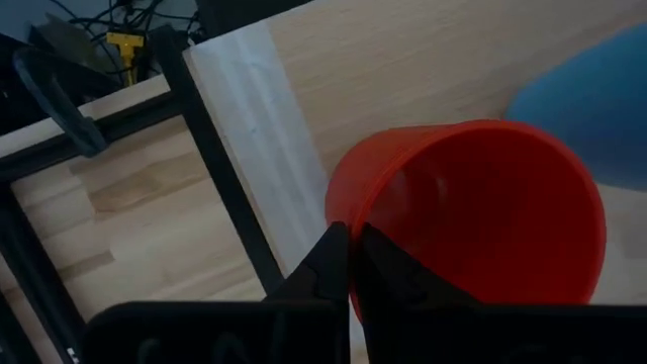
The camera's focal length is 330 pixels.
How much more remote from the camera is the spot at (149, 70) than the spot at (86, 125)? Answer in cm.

That's about 75.7 cm.

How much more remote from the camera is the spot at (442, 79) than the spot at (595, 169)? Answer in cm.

That's about 4.1 cm.

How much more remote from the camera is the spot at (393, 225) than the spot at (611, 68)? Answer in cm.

That's about 5.6 cm.

